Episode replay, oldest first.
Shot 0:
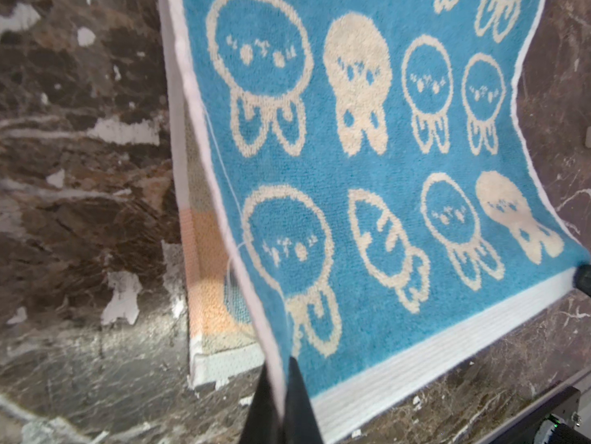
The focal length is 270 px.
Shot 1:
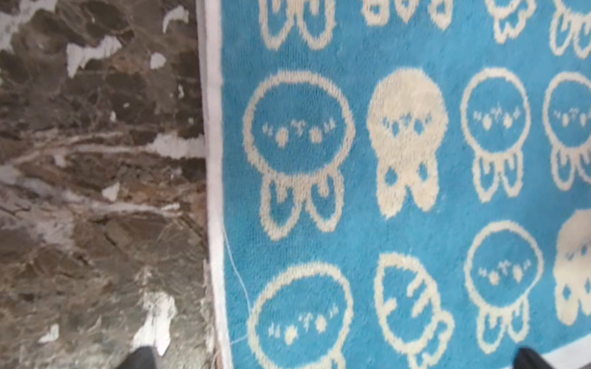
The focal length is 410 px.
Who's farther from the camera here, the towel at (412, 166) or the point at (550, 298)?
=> the point at (550, 298)
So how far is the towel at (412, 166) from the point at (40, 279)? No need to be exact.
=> 0.16 m
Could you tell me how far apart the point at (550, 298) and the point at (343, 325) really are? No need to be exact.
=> 0.13 m
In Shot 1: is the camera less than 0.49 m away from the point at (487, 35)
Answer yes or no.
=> yes
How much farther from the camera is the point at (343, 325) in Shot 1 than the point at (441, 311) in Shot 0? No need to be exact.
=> 0.05 m
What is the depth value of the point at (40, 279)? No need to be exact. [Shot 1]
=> 0.16 m
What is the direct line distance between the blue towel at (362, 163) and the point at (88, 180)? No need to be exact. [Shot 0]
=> 0.13 m
